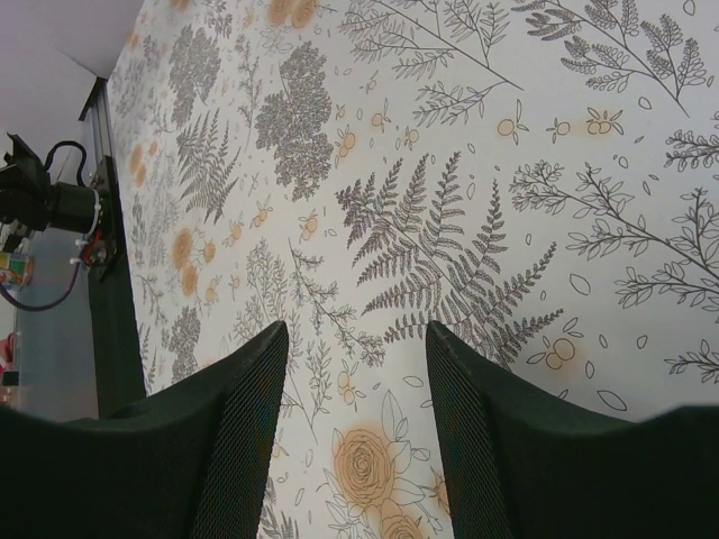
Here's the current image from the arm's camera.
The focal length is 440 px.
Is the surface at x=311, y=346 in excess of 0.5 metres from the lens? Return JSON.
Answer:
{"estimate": false}
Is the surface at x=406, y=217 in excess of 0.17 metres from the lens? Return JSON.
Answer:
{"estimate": true}
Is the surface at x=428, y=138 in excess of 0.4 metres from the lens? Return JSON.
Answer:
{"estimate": false}
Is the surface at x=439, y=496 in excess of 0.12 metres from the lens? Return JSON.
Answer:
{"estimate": true}
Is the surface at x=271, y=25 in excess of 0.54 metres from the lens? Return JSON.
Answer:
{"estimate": false}
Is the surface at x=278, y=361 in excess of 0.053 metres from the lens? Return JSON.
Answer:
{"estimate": true}
